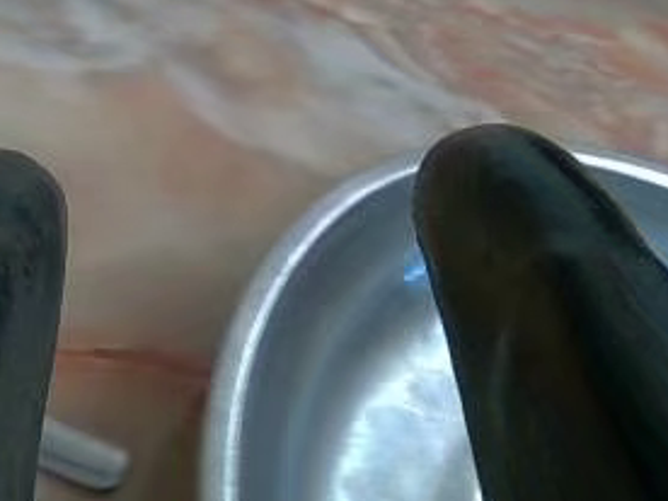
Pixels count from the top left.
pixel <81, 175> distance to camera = 8.1 inches
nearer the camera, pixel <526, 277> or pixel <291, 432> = Pixel <526, 277>
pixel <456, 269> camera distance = 3.9 inches
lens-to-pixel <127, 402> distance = 6.8 inches
